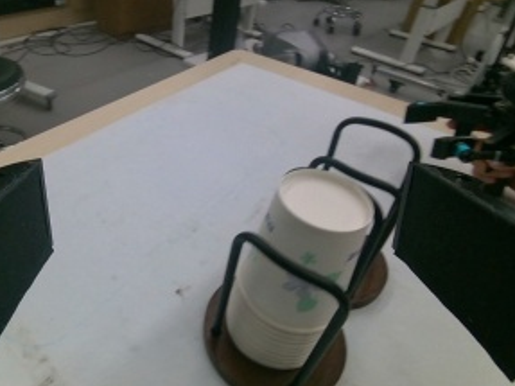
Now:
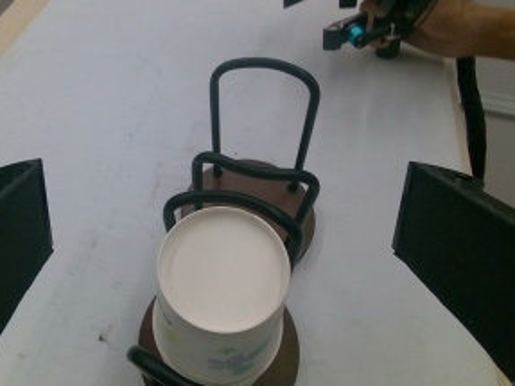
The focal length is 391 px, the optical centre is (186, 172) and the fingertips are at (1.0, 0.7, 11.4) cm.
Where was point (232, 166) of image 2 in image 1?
[341, 166]
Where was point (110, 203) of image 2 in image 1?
[215, 209]
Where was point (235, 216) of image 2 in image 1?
[338, 183]
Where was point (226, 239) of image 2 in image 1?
[327, 194]
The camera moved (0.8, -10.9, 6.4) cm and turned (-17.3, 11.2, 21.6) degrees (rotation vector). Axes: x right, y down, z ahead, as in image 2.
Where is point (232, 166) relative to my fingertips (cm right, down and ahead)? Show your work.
In image 1: (341, 166)
Lens distortion: small
Without the rotation = (341, 166) rotated by (17.3, -11.2, -21.6) degrees = (231, 5)
Parallax in y = 5 - 166 = -161 px
Pixels from centre = 5 - 172 = -167 px
Depth = (focal length * move down - pixels from centre * move ahead) / parallax = (391 * (-10.9) - (-167) * 6.4) / (-161) = (-4261.9 - (-1068.8)) / (-161) = -3193.1 / (-161) = 19.8 cm
Right of the camera = (x - centre x) * depth / focal length = (232 - 186) * 19.8 / 391 = 2.3 cm
Down from the camera = (y - centre y) * depth / focal length = (166 - 172) * 19.8 / 391 = -0.3 cm
Offset = (right, down, depth) - fingertips = (2.3, -0.3, 19.8) - (1.0, 0.7, 11.4) = (1.3, -1.0, 8.4) cm
Between the fingers? no
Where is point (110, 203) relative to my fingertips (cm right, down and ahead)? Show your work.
In image 1: (215, 209)
Lens distortion: small
Without the rotation = (215, 209) rotated by (17.3, -11.2, -21.6) degrees = (129, 93)
Parallax in y = 93 - 203 = -110 px
Pixels from centre = 93 - 172 = -79 px
Depth = (focal length * move down - pixels from centre * move ahead) / parallax = (391 * (-10.9) - (-79) * 6.4) / (-110) = (-4261.9 - (-505.6)) / (-110) = -3756.3 / (-110) = 34.1 cm
Right of the camera = (x - centre x) * depth / focal length = (110 - 186) * 34.1 / 391 = -6.6 cm
Down from the camera = (y - centre y) * depth / focal length = (203 - 172) * 34.1 / 391 = 2.7 cm
Offset = (right, down, depth) - fingertips = (-6.6, 2.7, 34.1) - (1.0, 0.7, 11.4) = (-7.6, 2.0, 22.7) cm
Between the fingers? no
